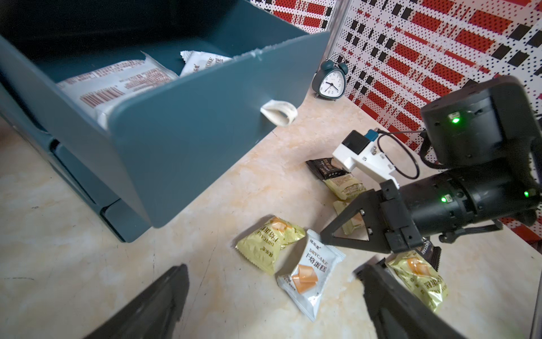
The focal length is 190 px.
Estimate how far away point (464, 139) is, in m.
0.176
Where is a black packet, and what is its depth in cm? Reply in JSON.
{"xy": [320, 166], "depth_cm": 36.1}
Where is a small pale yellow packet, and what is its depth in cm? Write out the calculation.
Position in the image: (260, 246)
Opposite edges: (252, 262), (286, 221)
Size in the image = sqrt((286 - 252)^2 + (262 - 221)^2) = 53 px
True size ≈ 6.4 cm
Distance = focal length * true size / size in the image = 190 * 6.4 / 53 = 22.9 cm
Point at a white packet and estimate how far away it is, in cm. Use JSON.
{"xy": [303, 284], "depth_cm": 23.0}
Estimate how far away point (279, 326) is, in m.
0.208
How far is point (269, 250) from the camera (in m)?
0.234
